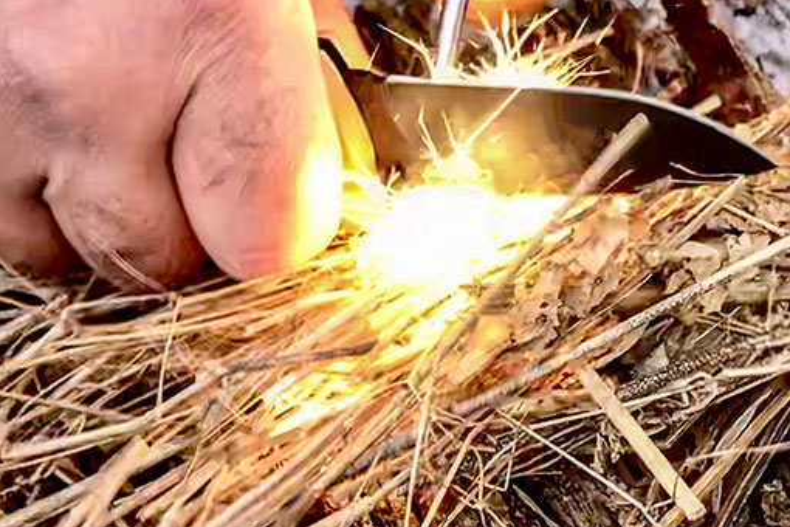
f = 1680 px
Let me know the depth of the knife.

approximately 16.3 in

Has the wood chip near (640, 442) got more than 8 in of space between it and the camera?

yes

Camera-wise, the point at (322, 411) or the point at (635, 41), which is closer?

the point at (322, 411)

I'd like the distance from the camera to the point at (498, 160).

approximately 16.7 in

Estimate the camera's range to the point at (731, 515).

approximately 16.2 in

